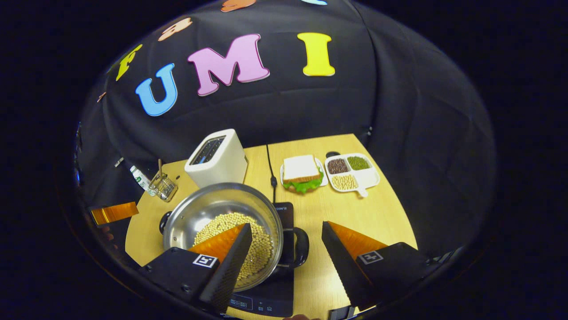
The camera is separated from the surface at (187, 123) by 62.7 centimeters.
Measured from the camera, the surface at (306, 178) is 37.5 centimeters away.
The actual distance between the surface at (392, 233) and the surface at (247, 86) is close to 80.0 centimeters.
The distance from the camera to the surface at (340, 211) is 31.2 centimeters.
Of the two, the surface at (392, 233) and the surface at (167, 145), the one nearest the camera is the surface at (392, 233).
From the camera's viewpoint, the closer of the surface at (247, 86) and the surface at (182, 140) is the surface at (247, 86).
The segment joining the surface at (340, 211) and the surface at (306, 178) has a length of 13.3 centimeters.
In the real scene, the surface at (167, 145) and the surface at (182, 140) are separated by 14.5 centimeters, point to point.
